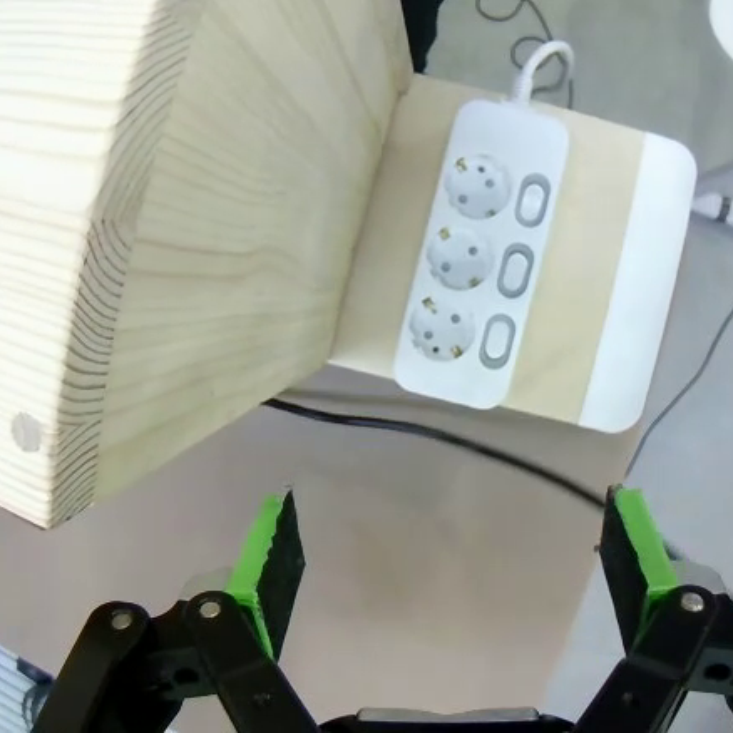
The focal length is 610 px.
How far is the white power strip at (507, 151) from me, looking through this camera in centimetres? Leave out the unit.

33.9

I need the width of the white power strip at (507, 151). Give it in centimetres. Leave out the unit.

6.9

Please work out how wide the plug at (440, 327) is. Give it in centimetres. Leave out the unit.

3.8

